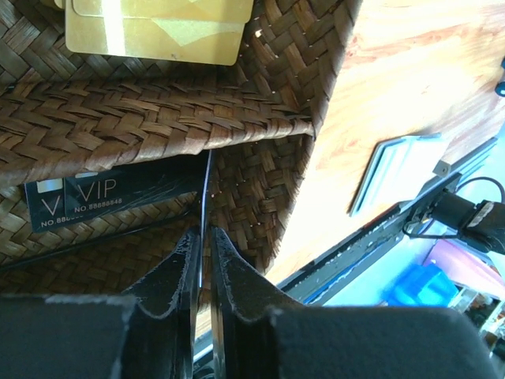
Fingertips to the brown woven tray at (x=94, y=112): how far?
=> 6.7 cm.
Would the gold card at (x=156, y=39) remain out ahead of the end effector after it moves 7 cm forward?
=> No.
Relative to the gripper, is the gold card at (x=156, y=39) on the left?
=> Yes.
